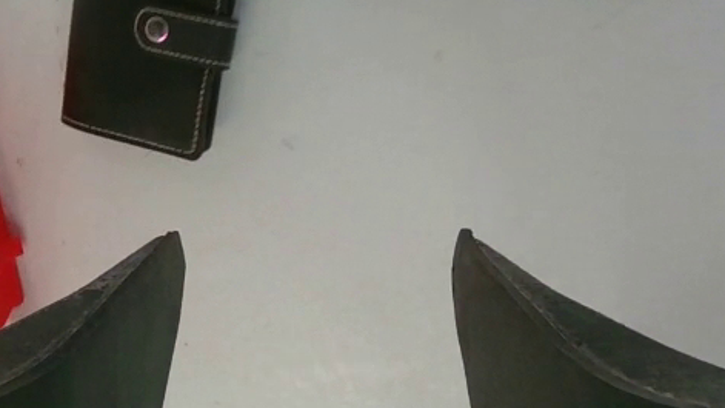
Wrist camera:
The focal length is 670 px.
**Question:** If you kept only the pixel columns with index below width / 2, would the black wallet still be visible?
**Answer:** yes

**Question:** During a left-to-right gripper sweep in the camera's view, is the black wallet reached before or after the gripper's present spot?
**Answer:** before

